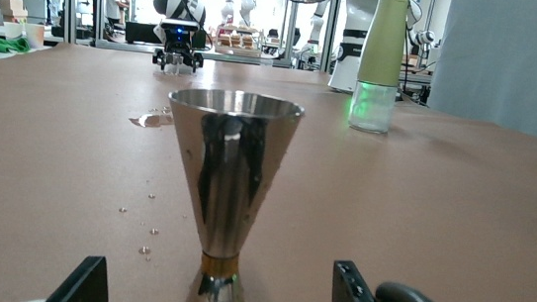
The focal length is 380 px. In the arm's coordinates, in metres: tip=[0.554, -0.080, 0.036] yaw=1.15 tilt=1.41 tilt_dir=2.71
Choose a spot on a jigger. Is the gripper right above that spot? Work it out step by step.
Jigger: at (232, 178)
Going straight down, the gripper lands at: (220, 278)
Offset right in the image ≈ 0.000 m
Offset up in the image ≈ -0.021 m, after correcting for the viewing angle (in raw pixels, the point is above the landing spot)
Image right, in the arm's axes = (cos(yaw), sin(yaw)) = (cos(1.15), sin(1.15)) = (0.408, 0.913)
Image up, in the arm's axes = (-sin(yaw), cos(yaw)) = (-0.913, 0.408)
Move = offset right × image right + offset up × image up = 0.000 × (0.408, 0.913) + (-0.021) × (-0.913, 0.408) = (0.019, -0.009) m
Goal = tip + move = (0.554, -0.080) + (0.019, -0.009) = (0.573, -0.089) m
Distance to move = √(0.019² + (-0.009)²) = 0.021 m
Lined up (within 0.02 m)? 0.021 ≥ 0.02, so no
